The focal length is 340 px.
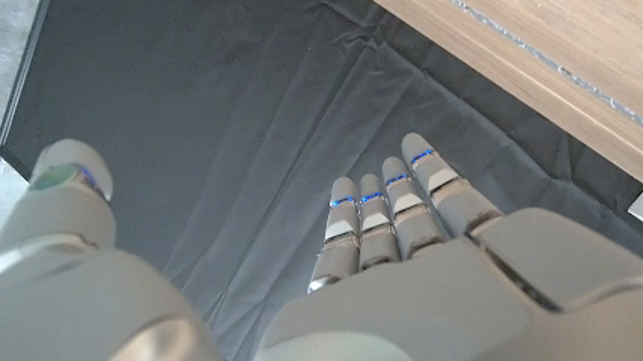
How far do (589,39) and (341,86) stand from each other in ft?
1.57

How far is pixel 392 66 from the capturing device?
0.62 m

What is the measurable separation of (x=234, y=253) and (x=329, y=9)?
20.62 inches

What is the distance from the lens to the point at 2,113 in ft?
3.42

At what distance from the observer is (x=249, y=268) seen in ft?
2.60

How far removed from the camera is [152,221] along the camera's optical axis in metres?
0.88

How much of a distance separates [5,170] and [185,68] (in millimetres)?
745

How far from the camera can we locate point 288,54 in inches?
27.52

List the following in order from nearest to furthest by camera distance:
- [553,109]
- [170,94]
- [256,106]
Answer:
[553,109] → [256,106] → [170,94]

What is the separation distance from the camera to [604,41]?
20.3cm

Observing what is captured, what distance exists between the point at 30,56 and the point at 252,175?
690mm

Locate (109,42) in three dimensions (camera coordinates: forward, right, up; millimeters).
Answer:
(872, -491, 299)

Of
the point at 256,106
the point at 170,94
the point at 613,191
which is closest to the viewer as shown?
the point at 613,191

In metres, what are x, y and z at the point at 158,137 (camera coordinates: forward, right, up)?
(0.847, -0.372, 0.092)

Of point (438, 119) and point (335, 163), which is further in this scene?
point (335, 163)

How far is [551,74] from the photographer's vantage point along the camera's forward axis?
0.33 metres

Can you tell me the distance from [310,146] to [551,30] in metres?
0.50

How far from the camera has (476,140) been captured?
1.890ft

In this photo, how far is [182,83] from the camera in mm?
804

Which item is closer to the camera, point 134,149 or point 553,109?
point 553,109

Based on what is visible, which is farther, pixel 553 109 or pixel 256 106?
pixel 256 106

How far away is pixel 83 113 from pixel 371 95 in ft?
2.42

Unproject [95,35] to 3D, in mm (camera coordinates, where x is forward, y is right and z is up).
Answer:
(886, -528, 319)
